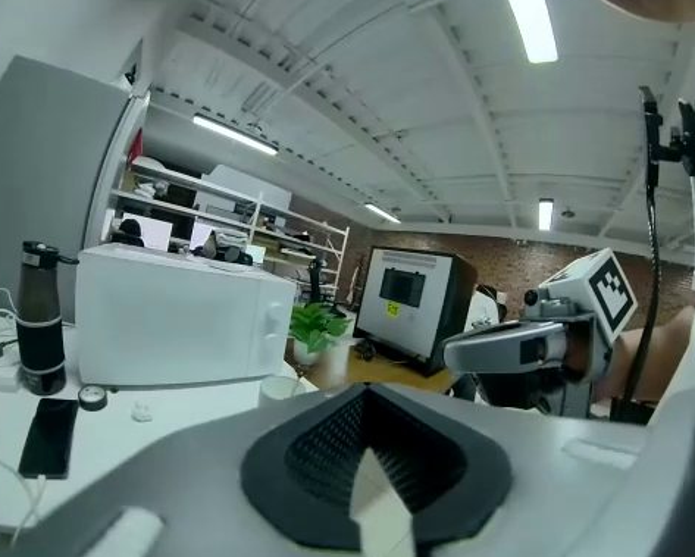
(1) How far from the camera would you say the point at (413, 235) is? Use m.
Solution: I'd estimate 5.27 meters.
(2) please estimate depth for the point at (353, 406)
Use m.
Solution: That's 0.09 meters.
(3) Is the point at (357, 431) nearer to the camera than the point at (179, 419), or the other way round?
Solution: The point at (357, 431) is closest.
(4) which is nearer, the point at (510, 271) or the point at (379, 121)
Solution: the point at (379, 121)
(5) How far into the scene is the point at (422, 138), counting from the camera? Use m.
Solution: About 2.53 meters from the camera.
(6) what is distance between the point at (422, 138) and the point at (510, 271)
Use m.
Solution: Around 3.17 meters, point to point.
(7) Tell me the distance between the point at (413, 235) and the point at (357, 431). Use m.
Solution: About 5.54 meters, straight-line.
